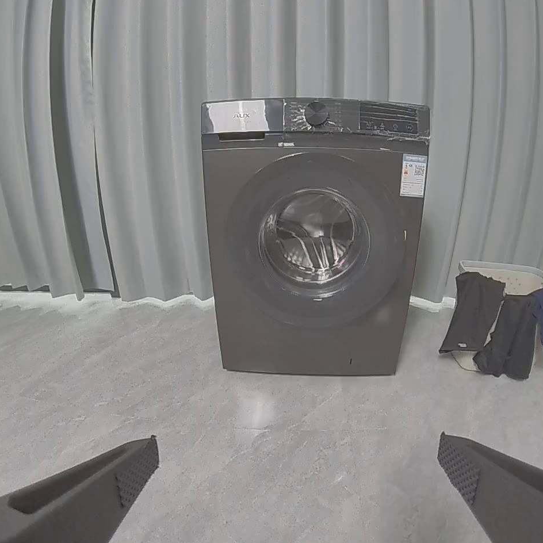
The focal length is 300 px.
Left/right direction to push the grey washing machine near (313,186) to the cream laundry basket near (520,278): right.
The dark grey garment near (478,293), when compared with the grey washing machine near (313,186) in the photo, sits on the right.
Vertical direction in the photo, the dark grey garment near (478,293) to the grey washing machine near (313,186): up.
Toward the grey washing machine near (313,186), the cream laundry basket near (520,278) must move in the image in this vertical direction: up.
